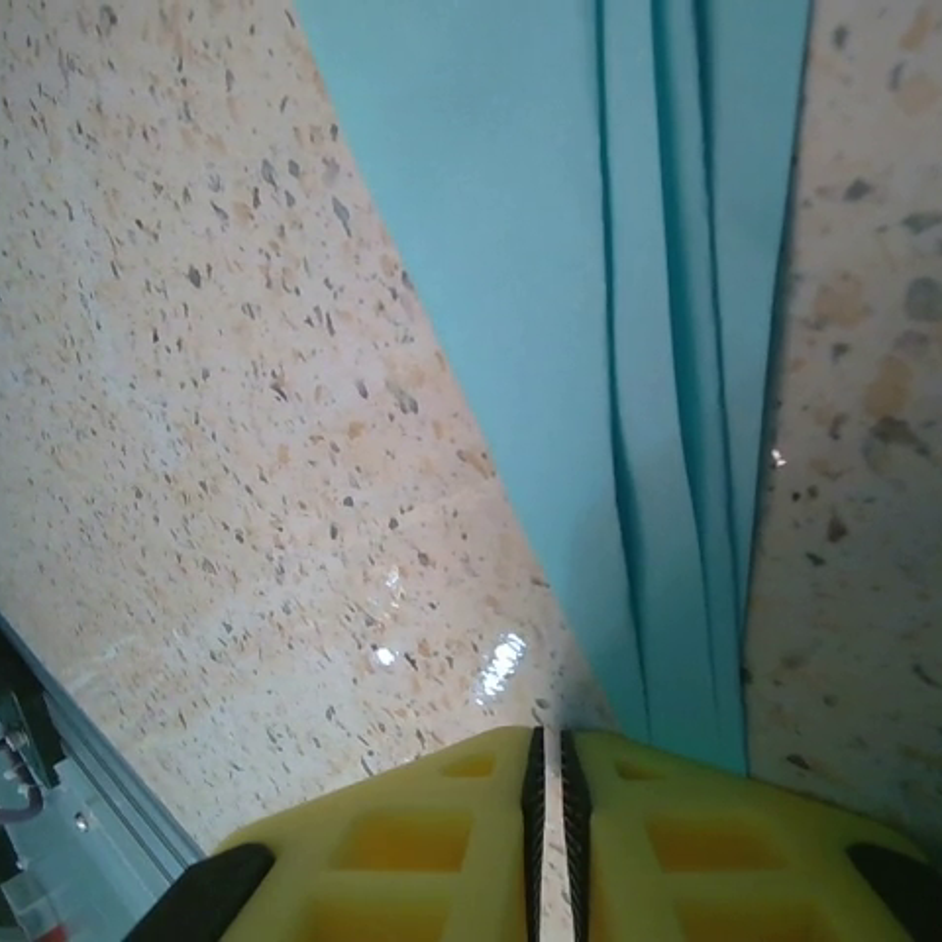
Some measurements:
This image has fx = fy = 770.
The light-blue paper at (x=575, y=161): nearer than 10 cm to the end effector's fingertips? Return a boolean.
True
